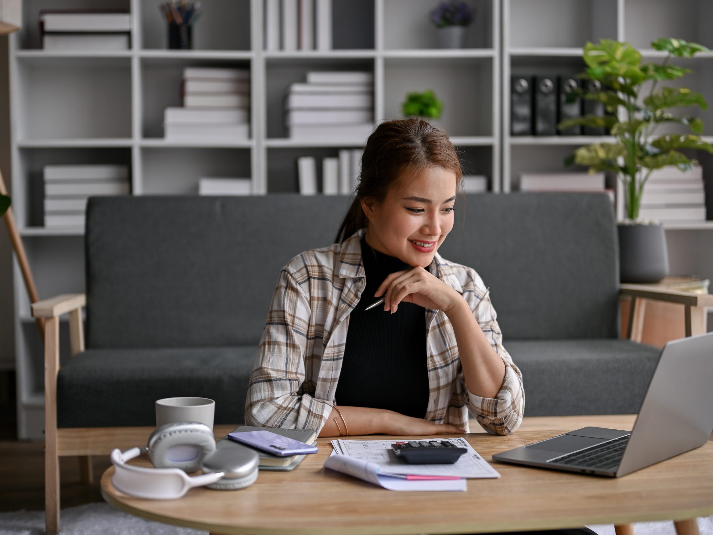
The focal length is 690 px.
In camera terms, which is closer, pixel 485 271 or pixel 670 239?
pixel 485 271

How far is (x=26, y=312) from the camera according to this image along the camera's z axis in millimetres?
3070

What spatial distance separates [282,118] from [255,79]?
0.37m

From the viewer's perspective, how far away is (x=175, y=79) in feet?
11.1

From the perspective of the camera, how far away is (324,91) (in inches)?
124

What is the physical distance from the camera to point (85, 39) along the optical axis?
3.07 metres

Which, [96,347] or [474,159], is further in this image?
[474,159]

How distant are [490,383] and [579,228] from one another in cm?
151

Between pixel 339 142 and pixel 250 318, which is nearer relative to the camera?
pixel 250 318

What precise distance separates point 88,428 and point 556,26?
2.91 metres

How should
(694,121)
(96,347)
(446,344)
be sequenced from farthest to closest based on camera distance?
1. (694,121)
2. (96,347)
3. (446,344)

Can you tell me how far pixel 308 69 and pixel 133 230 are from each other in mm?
1412

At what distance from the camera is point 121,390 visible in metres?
1.94

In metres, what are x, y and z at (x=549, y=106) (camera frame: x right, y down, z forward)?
(0.88, -0.74, 3.18)

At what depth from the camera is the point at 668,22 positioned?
11.6ft

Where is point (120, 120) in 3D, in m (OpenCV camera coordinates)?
(-1.16, -0.72, 3.37)

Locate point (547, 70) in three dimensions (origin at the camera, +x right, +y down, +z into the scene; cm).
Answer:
(96, -99, 348)

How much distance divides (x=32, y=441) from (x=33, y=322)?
53cm

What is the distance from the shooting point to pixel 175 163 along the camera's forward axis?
339 centimetres

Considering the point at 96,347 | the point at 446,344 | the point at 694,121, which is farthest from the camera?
the point at 694,121

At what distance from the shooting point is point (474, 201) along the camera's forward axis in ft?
8.37

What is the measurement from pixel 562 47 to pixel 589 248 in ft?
4.73

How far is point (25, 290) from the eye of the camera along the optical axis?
3107 millimetres
